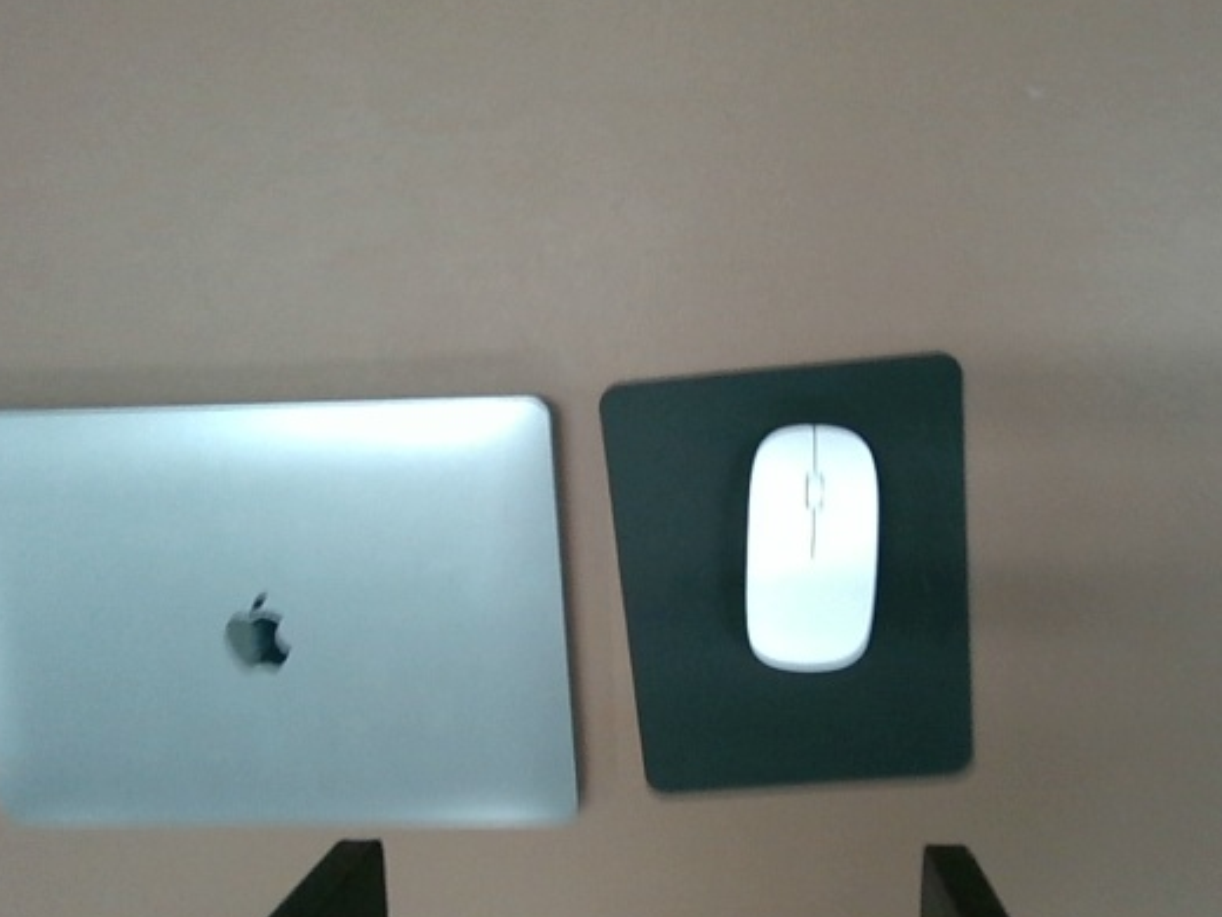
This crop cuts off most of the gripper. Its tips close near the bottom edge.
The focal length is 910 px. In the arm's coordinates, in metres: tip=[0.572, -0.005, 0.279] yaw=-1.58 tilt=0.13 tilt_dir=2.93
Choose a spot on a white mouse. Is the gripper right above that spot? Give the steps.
White mouse: at (814, 487)
Where the gripper would land: (702, 557)
Offset right in the picture ≈ 0.051 m
Offset up in the picture ≈ 0.036 m
Picture right, in the arm's axes = (cos(yaw), sin(yaw)) = (cos(-1.58), sin(-1.58)) = (-0.009, -1.000)
Picture up, in the arm's axes = (-sin(yaw), cos(yaw)) = (1.000, -0.009)
Move = offset right * picture right + offset up * picture up = 0.051 * (-0.009, -1.000) + 0.036 * (1.000, -0.009) = (0.036, -0.051) m
Goal = tip + move = (0.572, -0.005) + (0.036, -0.051) = (0.608, -0.056) m
Length of the move = sqrt(0.036^2 + (-0.051)^2) = 0.062 m
Lined up (within 0.02 m)? 0.062 >= 0.02, so no
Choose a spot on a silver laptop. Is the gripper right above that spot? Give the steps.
Silver laptop: at (283, 612)
Where the gripper would land: (702, 557)
Offset right in the picture ≈ -0.202 m
Offset up in the picture ≈ -0.024 m
Picture right, in the arm's axes = (cos(yaw), sin(yaw)) = (cos(-1.58), sin(-1.58)) = (-0.009, -1.000)
Picture up, in the arm's axes = (-sin(yaw), cos(yaw)) = (1.000, -0.009)
Move = offset right * picture right + offset up * picture up = -0.202 * (-0.009, -1.000) + (-0.024) * (1.000, -0.009) = (-0.022, 0.202) m
Goal = tip + move = (0.572, -0.005) + (-0.022, 0.202) = (0.550, 0.197) m
Length of the move = sqrt((-0.022)^2 + 0.202^2) = 0.203 m
Lined up (within 0.02 m)? 0.203 >= 0.02, so no
